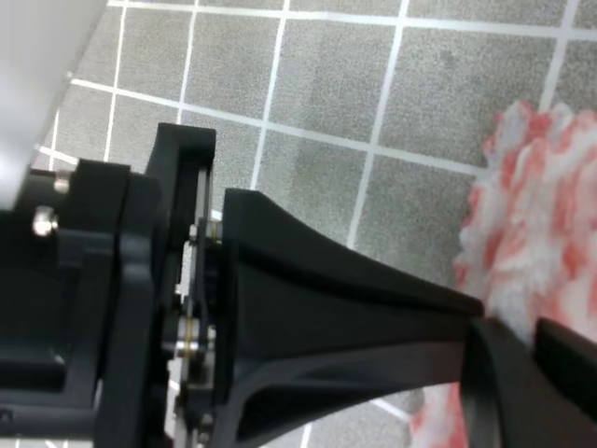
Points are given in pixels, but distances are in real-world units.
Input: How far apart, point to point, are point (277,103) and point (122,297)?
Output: 122mm
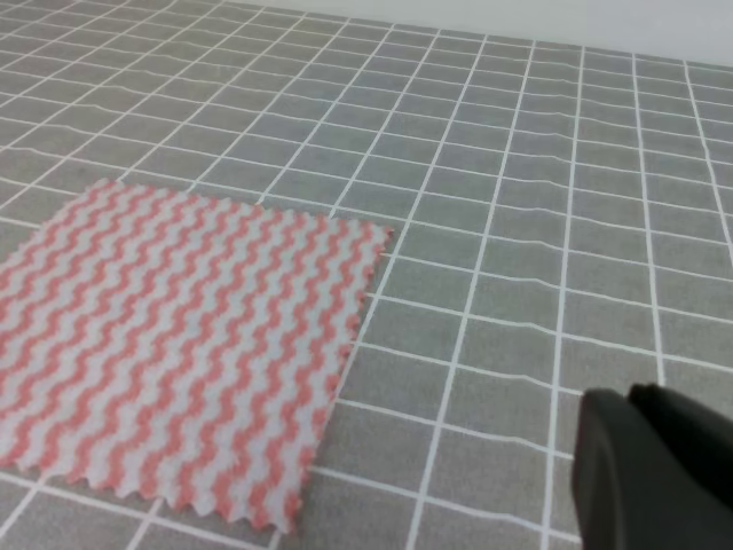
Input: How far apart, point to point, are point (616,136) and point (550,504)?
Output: 360mm
